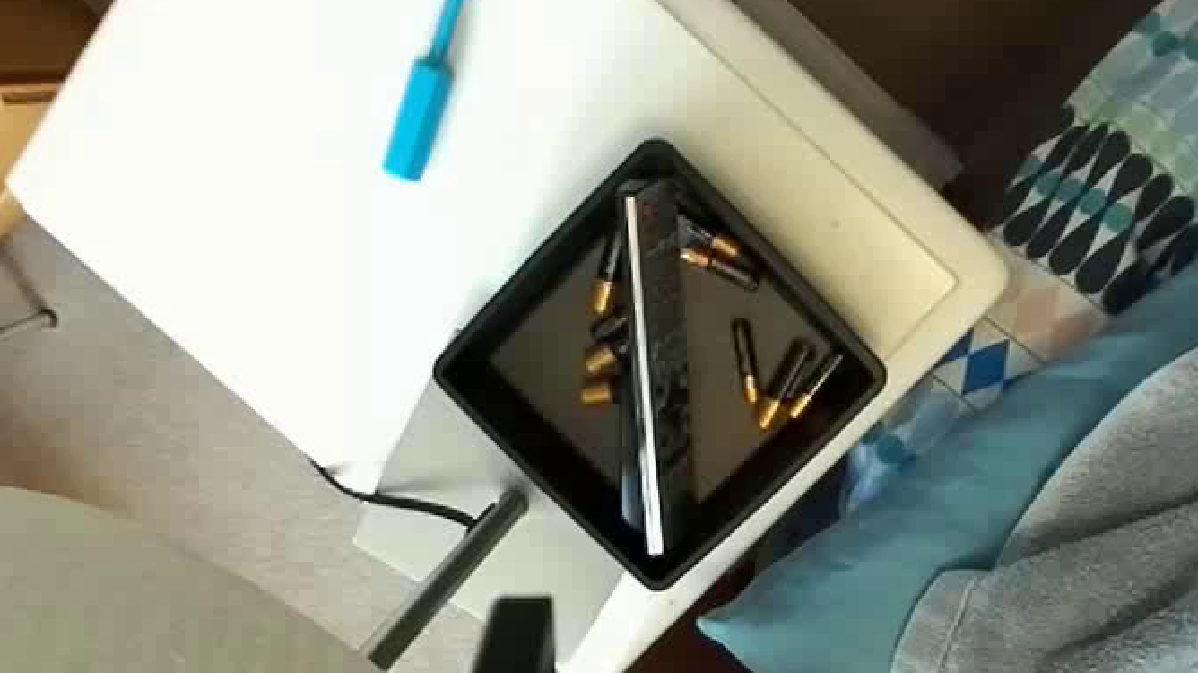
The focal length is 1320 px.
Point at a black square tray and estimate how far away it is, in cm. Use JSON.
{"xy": [549, 480], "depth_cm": 69.4}
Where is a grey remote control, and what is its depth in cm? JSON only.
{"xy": [668, 374], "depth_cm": 66.5}
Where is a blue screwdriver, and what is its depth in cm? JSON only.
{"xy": [422, 110], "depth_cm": 68.9}
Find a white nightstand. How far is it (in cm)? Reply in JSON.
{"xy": [264, 174], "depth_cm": 73.8}
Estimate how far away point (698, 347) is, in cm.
70.8
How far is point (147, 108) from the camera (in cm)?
74.1
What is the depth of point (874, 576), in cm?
68.5
